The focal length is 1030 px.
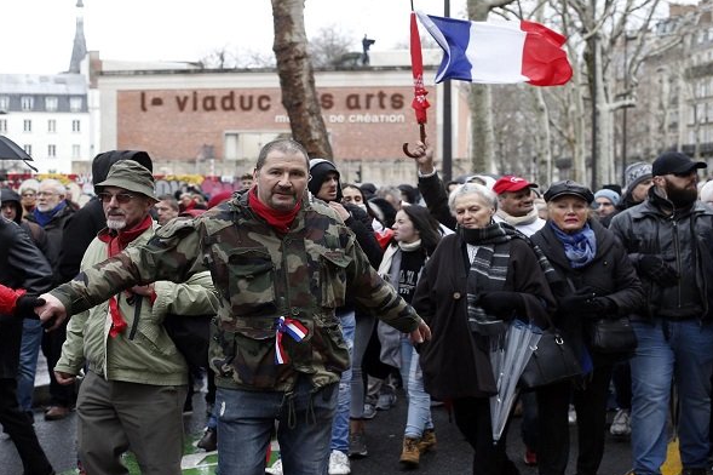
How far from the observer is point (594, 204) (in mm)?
11502

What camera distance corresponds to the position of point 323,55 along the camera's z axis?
77.5 metres

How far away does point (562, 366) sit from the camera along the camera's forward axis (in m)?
5.70

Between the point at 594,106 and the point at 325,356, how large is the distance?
27.8 metres

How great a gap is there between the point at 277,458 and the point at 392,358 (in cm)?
122

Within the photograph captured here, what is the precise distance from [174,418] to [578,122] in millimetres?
32900

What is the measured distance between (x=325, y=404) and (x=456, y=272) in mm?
1686

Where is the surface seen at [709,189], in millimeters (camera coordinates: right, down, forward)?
(2731, -369, 7967)

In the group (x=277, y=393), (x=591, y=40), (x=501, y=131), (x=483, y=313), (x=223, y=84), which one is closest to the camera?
(x=277, y=393)

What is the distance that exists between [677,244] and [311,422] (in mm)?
2978

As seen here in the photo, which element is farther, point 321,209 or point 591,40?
point 591,40

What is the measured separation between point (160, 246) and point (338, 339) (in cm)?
85

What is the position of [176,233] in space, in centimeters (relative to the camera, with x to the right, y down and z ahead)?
(-74, -2, 424)

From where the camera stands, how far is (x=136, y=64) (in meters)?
50.4

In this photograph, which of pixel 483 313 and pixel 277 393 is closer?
pixel 277 393

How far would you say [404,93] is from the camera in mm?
46759

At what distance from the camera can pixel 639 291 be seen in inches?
236

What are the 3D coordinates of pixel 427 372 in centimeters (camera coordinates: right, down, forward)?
(40, 77, 584)

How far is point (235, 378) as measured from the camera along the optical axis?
4210 millimetres

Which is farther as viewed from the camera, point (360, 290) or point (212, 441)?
point (212, 441)

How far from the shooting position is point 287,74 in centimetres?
1263

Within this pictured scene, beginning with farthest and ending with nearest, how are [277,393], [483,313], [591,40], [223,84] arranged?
[223,84]
[591,40]
[483,313]
[277,393]

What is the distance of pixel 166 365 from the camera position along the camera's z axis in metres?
4.96
